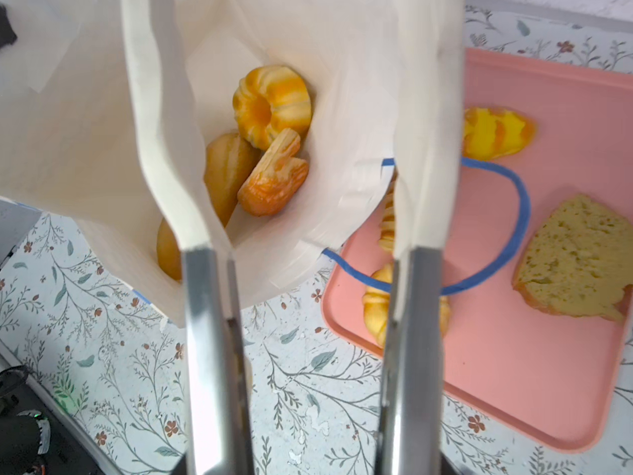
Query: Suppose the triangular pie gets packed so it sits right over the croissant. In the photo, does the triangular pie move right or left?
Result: right
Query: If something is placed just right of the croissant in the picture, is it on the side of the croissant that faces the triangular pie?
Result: no
